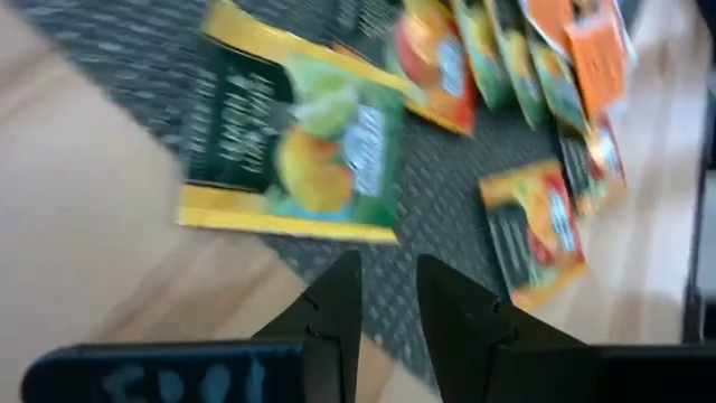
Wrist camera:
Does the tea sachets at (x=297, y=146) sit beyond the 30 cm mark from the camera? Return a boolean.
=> False
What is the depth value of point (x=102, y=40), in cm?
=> 9.7 cm.
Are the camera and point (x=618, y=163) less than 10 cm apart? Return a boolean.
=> False
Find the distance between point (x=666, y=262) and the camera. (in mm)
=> 281 mm.
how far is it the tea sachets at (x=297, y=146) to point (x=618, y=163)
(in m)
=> 0.246 m.
